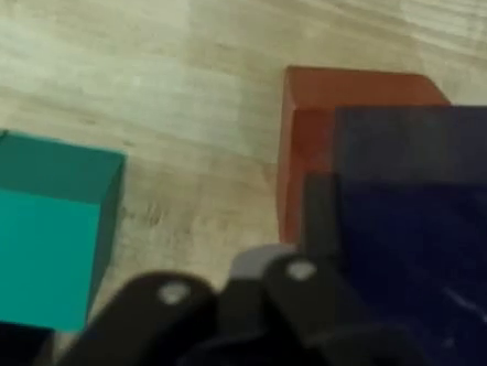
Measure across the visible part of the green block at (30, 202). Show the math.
Physical size ≈ 6.1 cm
Endpoints: (12, 322), (40, 138)
Size in the image = √((40 − 12)² + (322 − 138)²) = 186 px
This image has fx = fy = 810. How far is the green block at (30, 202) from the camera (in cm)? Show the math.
Distance from the camera = focal length × physical size / size in the image = 810 × 6.1 / 186 = 26.6 cm
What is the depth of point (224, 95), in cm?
27.7
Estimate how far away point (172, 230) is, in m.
0.292
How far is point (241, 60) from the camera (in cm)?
27.4
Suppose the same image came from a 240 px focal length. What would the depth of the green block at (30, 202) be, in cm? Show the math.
Distance from the camera = focal length × physical size / size in the image = 240 × 6.1 / 186 = 7.9 cm
